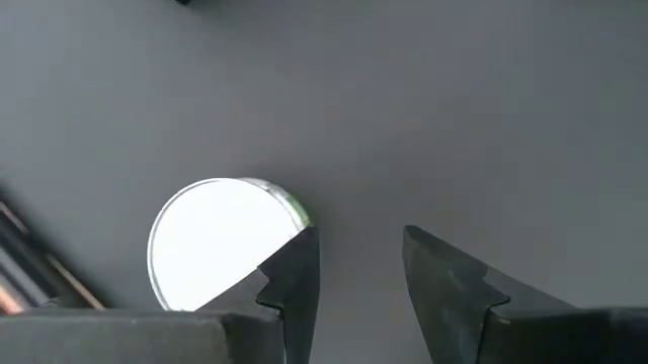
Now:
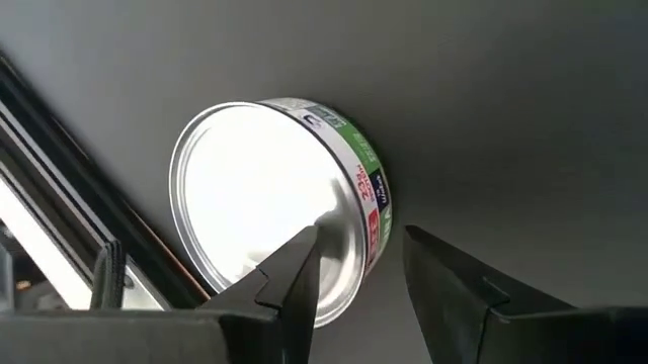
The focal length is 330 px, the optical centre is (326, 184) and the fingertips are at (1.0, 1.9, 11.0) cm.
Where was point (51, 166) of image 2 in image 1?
out of view
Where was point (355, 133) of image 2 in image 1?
[294, 201]
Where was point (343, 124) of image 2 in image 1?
[287, 195]
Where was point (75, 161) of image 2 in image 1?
[13, 236]
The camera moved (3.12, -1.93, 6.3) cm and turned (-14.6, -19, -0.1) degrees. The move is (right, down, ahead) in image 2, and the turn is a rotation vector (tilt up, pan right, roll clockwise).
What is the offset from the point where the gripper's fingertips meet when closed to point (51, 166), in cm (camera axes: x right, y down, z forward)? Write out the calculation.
Match in image 1: out of view, so can't triangulate
Estimated depth ≈ 20.0 cm
Right of the camera ≈ -17.0 cm
Down from the camera ≈ -1.2 cm
From the fingertips = (right, down, depth) − fingertips = (-17.0, -1.2, 20.0) − (1.0, 1.9, 11.0) = (-18.0, -3.1, 9.0) cm
Between the fingers? no
